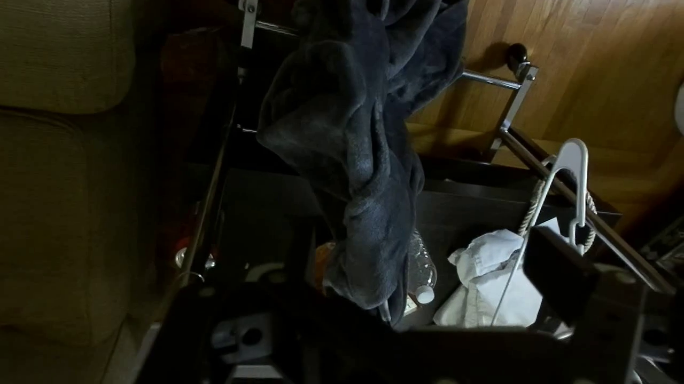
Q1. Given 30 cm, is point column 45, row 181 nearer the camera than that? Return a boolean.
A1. False

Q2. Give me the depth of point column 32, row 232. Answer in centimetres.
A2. Roughly 66.2 cm

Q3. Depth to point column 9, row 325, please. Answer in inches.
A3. Roughly 30.5 in

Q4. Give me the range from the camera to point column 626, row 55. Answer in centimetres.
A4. Roughly 109.5 cm

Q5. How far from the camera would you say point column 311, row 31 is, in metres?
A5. Roughly 0.497 m

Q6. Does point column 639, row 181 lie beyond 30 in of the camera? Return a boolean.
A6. True

